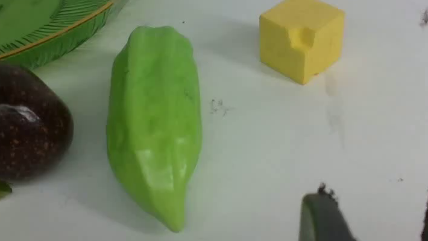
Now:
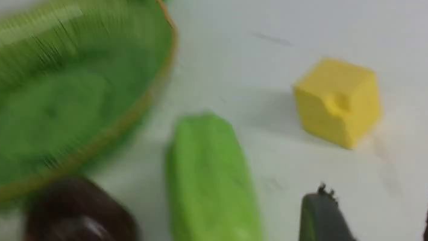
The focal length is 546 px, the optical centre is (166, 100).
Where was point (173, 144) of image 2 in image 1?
[127, 50]
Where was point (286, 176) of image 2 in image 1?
[235, 102]
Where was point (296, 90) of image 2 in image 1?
[262, 19]
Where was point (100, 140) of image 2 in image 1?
[47, 34]
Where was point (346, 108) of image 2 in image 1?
[309, 43]
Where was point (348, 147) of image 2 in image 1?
[300, 82]
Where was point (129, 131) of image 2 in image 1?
[79, 34]
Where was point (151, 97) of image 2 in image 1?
[108, 2]
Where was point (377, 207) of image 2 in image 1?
[320, 141]
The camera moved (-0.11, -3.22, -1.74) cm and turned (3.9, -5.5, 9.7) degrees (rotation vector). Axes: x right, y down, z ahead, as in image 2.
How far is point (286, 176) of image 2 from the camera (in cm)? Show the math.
In image 1: (235, 102)
Lens distortion: small
Without the rotation = (235, 102) rotated by (-3.9, 5.5, -9.7) degrees = (292, 123)
Parallax in y = 123 - 176 = -53 px
Pixels from centre = 123 - 100 = 23 px
Depth = (focal length * move down - pixels from centre * move ahead) / parallax = (546 * (-3.22) - 23 * (-1.74)) / (-53) = (-1758.12 - (-40.02)) / (-53) = -1718.1 / (-53) = 32.4 cm
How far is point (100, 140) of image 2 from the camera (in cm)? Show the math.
In image 1: (47, 34)
Lens distortion: small
Without the rotation = (47, 34) rotated by (-3.9, 5.5, -9.7) degrees = (95, 88)
Parallax in y = 88 - 140 = -52 px
Pixels from centre = 88 - 100 = -12 px
Depth = (focal length * move down - pixels from centre * move ahead) / parallax = (546 * (-3.22) - (-12) * (-1.74)) / (-52) = (-1758.12 - 20.88) / (-52) = -1779 / (-52) = 34.2 cm
